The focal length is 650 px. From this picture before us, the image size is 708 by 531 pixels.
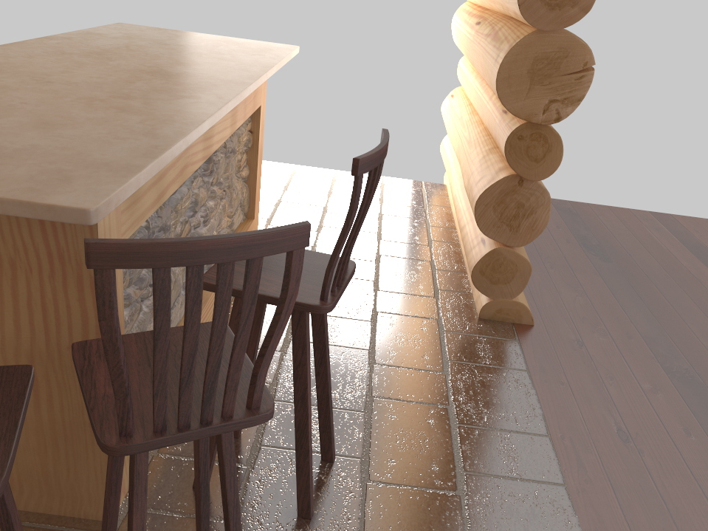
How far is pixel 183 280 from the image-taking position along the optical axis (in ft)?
9.64

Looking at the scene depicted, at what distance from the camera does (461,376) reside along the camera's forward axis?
324 cm

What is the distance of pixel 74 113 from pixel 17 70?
0.70m

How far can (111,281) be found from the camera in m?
1.11

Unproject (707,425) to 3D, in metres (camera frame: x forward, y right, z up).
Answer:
(3.10, 1.68, -0.76)

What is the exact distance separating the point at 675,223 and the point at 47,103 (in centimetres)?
547

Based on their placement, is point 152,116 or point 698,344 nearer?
point 152,116

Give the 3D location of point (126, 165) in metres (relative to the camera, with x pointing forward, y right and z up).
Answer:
(1.65, -0.57, 0.25)

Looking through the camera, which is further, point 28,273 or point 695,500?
point 695,500

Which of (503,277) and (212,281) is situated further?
(503,277)

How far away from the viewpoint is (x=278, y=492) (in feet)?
7.90

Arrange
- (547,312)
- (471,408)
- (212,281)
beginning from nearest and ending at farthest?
(212,281), (471,408), (547,312)

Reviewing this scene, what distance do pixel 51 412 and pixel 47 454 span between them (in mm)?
172

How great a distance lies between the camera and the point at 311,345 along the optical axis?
10.9ft

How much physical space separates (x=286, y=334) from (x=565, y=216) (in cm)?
333

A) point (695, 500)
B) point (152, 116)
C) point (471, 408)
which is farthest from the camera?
point (471, 408)

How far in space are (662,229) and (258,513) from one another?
4.74 m

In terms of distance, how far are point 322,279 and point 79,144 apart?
81 centimetres

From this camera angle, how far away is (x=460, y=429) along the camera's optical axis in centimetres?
286

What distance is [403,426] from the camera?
2.83 meters

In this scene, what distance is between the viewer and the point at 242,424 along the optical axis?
1.44 meters

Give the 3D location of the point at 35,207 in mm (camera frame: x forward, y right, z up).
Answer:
(1366, -661, 120)

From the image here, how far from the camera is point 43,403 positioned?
201 centimetres
